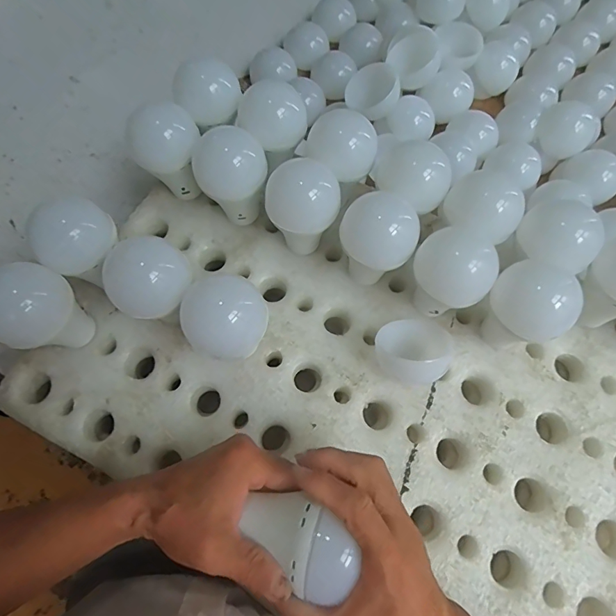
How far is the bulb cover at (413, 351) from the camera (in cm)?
37.5
